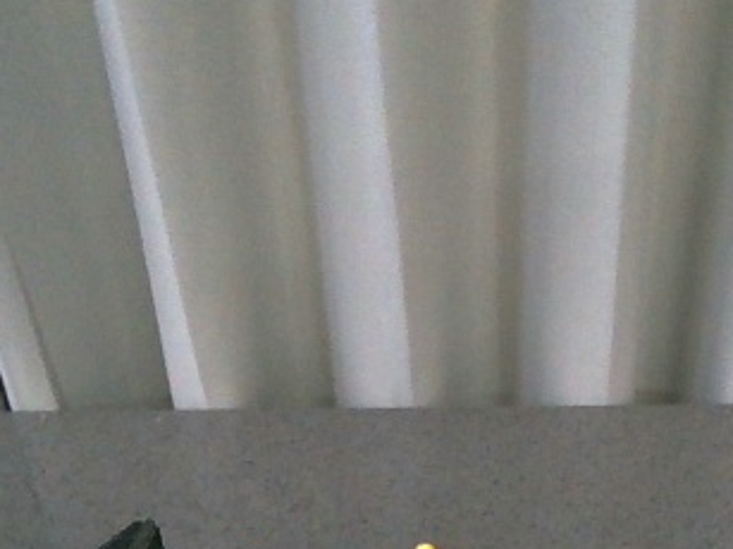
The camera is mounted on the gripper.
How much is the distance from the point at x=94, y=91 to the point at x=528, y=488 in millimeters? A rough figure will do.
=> roughly 370 millimetres
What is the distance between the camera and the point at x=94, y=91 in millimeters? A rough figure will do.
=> roughly 630 millimetres
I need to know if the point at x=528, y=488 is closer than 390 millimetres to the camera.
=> no
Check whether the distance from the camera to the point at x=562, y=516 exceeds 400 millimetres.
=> yes
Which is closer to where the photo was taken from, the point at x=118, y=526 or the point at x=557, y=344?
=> the point at x=118, y=526
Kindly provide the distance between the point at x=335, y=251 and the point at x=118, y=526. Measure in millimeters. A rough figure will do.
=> roughly 221 millimetres
